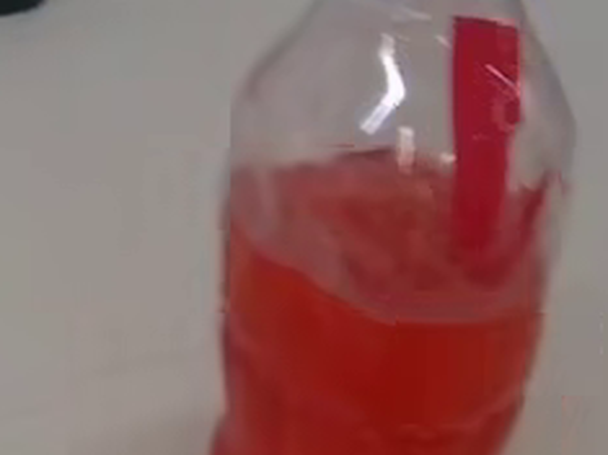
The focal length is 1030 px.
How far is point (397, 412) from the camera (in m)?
0.17
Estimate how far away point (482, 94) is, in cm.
14.6
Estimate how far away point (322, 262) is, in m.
0.16
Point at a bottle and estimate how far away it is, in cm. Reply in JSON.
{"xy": [399, 130], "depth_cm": 15.0}
